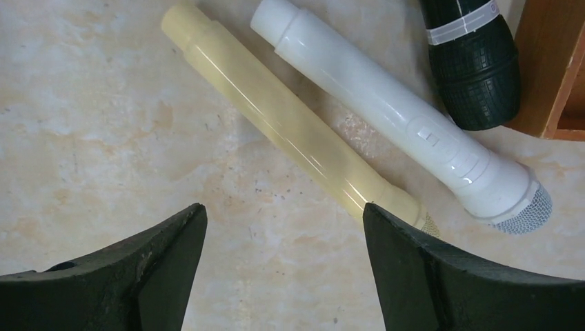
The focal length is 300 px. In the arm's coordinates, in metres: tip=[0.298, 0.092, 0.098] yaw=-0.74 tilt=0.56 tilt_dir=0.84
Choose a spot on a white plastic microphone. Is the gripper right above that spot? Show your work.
White plastic microphone: at (496, 187)
Spot straight below the gripper: (287, 161)
Gap right in the picture ≈ 0.134 m
Gap up in the picture ≈ -0.004 m
Picture right, in the arm's axes = (cos(yaw), sin(yaw)) = (cos(-0.74), sin(-0.74)) = (0.738, -0.674)
Picture up, in the arm's axes = (-sin(yaw), cos(yaw)) = (0.674, 0.738)
Move = gap right · picture right + gap up · picture up = 0.134 · (0.738, -0.674) + (-0.004) · (0.674, 0.738) = (0.096, -0.093) m
Target = tip + move = (0.298, 0.092) + (0.096, -0.093) = (0.394, -0.001) m
Distance to move = √(0.096² + (-0.093)²) = 0.134 m
Lined up (within 0.02 m)? 0.134 ≥ 0.02, so no
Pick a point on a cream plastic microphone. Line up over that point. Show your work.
Cream plastic microphone: at (216, 54)
Spot straight below the gripper: (287, 161)
Gap right in the picture ≈ -0.041 m
Gap up in the picture ≈ 0.075 m
Picture right, in the arm's axes = (cos(yaw), sin(yaw)) = (cos(-0.74), sin(-0.74)) = (0.738, -0.674)
Picture up, in the arm's axes = (-sin(yaw), cos(yaw)) = (0.674, 0.738)
Move = gap right · picture right + gap up · picture up = -0.041 · (0.738, -0.674) + 0.075 · (0.674, 0.738) = (0.020, 0.083) m
Target = tip + move = (0.298, 0.092) + (0.020, 0.083) = (0.318, 0.175) m
Distance to move = √(0.020² + 0.083²) = 0.085 m
Already lined up (within 0.02 m)? 0.085 ≥ 0.02, so no
